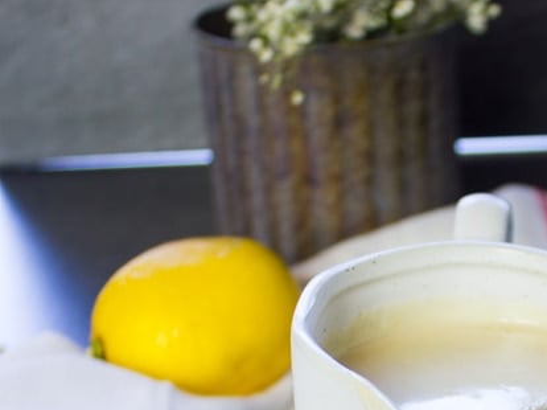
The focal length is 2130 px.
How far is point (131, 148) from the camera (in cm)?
97.1
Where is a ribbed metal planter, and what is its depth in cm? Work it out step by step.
Location: (327, 136)
Edge pixels: (213, 150), (456, 123)
Span in the image = √((456 − 213)² + (150 − 123)²) = 244 px
True span ≈ 9.3 cm
Distance = focal length × true span / span in the image = 2130 × 9.3 / 244 = 81.2 cm
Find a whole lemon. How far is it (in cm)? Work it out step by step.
Location: (198, 315)
Edge pixels: (93, 315), (291, 315)
Span in the image = 291 − 93 = 198 px
True span ≈ 6.6 cm
Distance = focal length × true span / span in the image = 2130 × 6.6 / 198 = 71.0 cm
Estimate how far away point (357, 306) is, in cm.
58.1
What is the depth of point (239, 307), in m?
0.711
